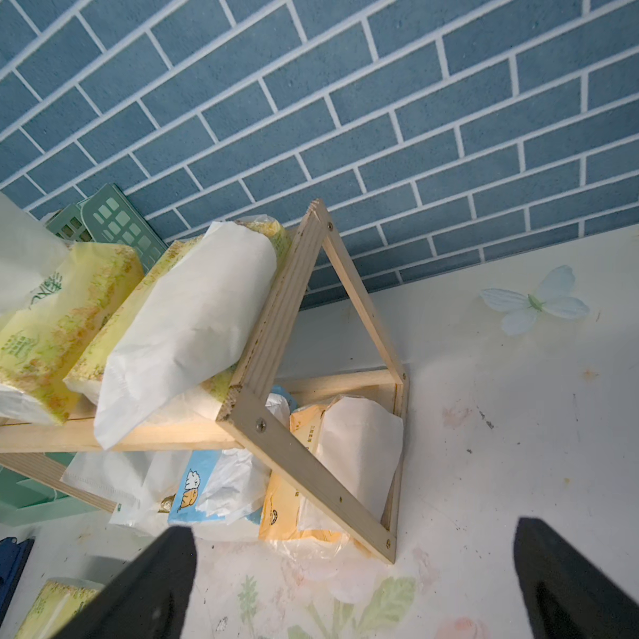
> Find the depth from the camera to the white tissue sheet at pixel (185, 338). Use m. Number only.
0.167
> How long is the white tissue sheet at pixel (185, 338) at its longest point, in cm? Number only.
12.9
